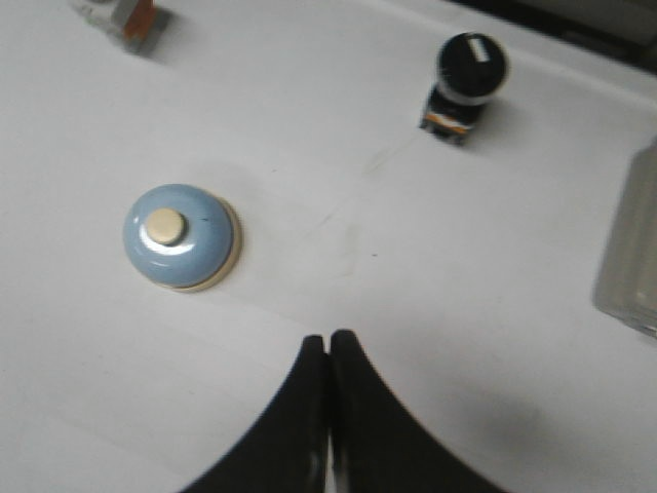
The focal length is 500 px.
(1) Estimate the camera's range to the spot at (414, 305). (in millimetres) A rough figure will do. Tell me briefly.
Solution: Roughly 298 mm from the viewpoint.
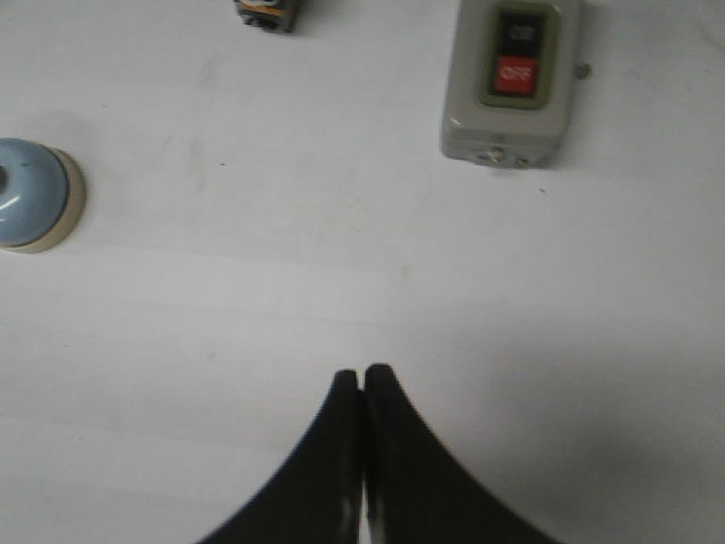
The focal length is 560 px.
(2) Estimate the camera's range to the spot at (667, 330). (in millimetres) A rough figure will do. Tell me briefly.
Solution: Roughly 304 mm from the viewpoint.
